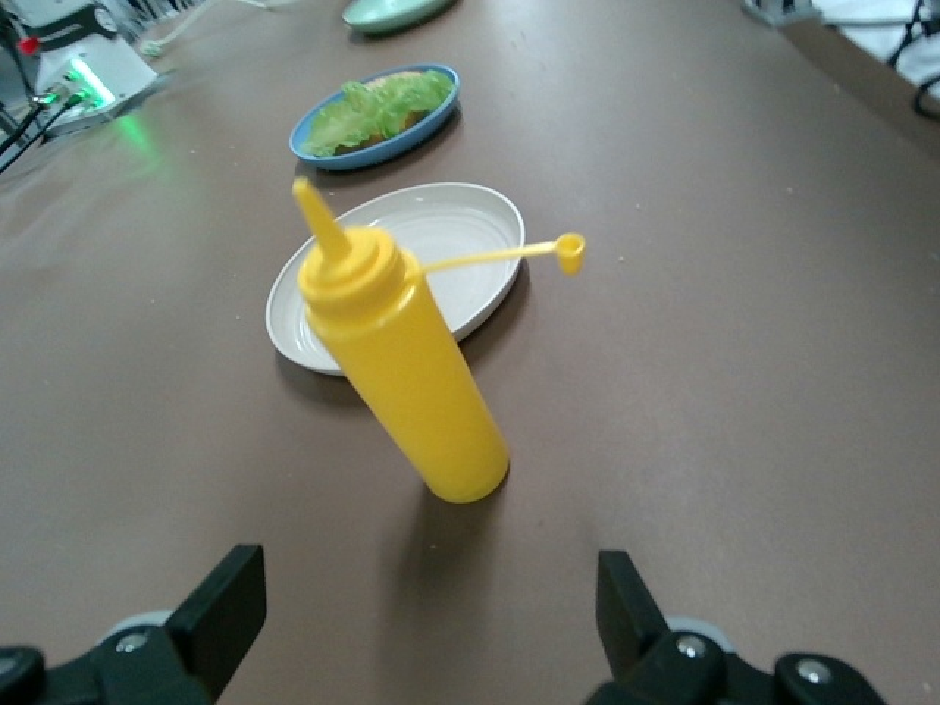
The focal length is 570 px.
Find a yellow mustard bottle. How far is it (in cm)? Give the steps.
Pixel: (373, 312)
Opposite edges: (339, 363), (440, 313)
Size in pixels = √((440 − 339)² + (363 − 313)²) = 113 px
Real size ≈ 4.2 cm
Depth = focal length × real size / size in pixels = 570 × 4.2 / 113 = 21.2 cm
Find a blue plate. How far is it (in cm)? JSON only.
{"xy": [397, 146], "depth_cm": 55.7}
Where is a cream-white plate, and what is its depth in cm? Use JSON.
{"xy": [442, 221], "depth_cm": 45.3}
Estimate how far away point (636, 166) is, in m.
0.448
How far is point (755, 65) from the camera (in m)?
0.501
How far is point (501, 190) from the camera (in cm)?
48.1
